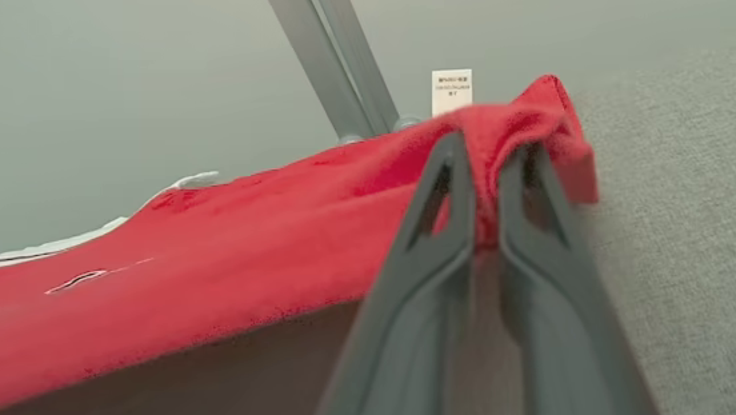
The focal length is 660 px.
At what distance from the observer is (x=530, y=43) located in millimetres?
657

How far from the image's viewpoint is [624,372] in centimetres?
6.5

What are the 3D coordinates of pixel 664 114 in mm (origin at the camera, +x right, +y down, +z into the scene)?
(152, -46, 321)

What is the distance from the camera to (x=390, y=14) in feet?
2.154

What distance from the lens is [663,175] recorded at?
0.921 ft

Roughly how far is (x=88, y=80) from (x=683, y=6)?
0.632m

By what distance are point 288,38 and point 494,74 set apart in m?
0.218

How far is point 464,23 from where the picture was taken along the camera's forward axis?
652 mm

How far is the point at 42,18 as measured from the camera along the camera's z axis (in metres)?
0.702

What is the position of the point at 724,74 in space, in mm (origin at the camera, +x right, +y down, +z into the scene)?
(195, -71, 334)

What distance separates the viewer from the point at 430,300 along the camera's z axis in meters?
0.076

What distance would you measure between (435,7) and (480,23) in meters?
0.049

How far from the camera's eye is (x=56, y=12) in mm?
697

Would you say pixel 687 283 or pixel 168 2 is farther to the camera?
pixel 168 2

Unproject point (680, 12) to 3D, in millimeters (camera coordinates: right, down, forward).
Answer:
(315, -194, 615)

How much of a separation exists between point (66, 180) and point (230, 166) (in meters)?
0.198

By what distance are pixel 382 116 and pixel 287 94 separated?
0.344 ft

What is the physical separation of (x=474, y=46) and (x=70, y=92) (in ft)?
1.445

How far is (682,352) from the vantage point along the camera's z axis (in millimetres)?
211
